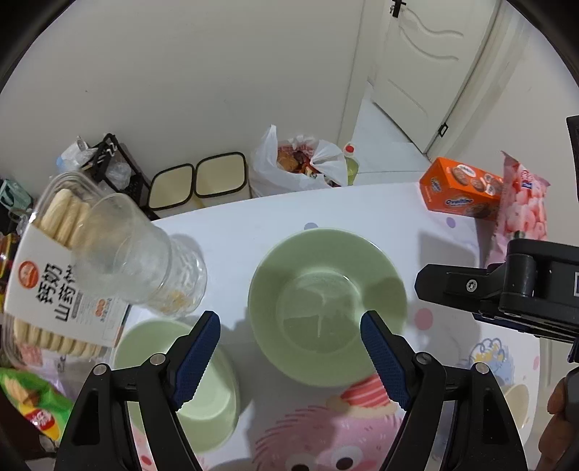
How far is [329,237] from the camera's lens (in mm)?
173

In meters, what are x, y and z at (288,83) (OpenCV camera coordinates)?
(-0.010, -0.569, 0.581)

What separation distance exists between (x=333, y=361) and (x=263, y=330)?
0.07m

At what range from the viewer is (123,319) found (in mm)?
199

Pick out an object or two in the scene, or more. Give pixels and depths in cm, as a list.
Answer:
- smaller green bowl (212, 398): 17.7 cm
- table (380, 217): 24.0 cm
- larger green bowl (328, 304): 20.1 cm

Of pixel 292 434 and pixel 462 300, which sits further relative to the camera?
pixel 292 434

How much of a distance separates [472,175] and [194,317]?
36.7 cm

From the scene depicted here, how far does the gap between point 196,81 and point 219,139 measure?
0.28 metres

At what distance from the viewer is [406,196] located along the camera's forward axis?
25.2cm

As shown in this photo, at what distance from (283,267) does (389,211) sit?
150mm

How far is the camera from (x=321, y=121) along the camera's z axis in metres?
0.77

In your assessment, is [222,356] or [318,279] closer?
[222,356]

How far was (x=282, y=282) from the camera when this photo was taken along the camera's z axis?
195 millimetres

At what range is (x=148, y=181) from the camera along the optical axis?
32.83 inches

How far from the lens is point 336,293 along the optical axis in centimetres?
20.7

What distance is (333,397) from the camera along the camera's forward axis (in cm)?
17.9

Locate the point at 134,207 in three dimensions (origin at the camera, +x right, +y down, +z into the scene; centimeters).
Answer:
(-10.0, -3.0, 11.4)

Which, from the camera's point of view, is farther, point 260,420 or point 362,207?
point 362,207
